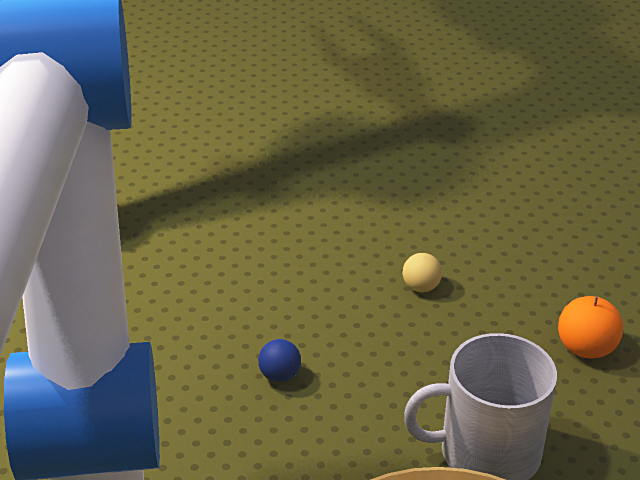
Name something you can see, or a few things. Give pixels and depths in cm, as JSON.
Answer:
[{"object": "ball", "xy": [422, 272], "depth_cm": 113.6}]

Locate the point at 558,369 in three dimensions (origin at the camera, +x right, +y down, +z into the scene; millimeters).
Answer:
(224, 122, 1076)

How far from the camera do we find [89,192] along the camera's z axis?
717mm

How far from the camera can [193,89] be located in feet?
4.833

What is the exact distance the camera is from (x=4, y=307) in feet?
1.926

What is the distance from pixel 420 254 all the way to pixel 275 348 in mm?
197

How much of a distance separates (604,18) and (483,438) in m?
0.895

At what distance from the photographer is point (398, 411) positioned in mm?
1032

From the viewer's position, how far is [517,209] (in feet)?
4.180

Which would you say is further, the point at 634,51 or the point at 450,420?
the point at 634,51

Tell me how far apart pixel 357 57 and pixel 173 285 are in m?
0.515

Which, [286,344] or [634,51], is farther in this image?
[634,51]

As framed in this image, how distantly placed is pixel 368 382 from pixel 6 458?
0.329 metres

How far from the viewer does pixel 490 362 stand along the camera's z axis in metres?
0.989

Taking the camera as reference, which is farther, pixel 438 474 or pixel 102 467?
pixel 438 474

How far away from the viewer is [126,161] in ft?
4.407

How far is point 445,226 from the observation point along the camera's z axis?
4.097 ft

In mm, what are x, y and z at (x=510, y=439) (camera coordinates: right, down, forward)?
(154, 162, 926)
